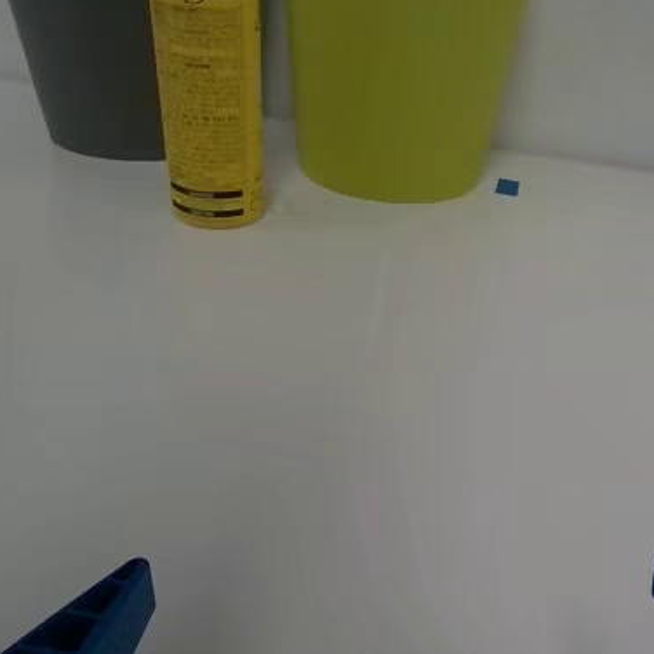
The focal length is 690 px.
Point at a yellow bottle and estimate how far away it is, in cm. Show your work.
Location: (206, 58)
Edges: (153, 47), (260, 37)
Size in pixels = √((260 - 153)² + (47 - 37)²) = 107 px
Physical size ≈ 6.5 cm
Distance from the camera = focal length × physical size / size in pixels = 690 × 6.5 / 107 = 41.9 cm
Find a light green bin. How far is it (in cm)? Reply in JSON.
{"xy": [407, 7], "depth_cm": 44.4}
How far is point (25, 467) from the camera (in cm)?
27.3
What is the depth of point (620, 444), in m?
0.321
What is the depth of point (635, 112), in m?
0.646
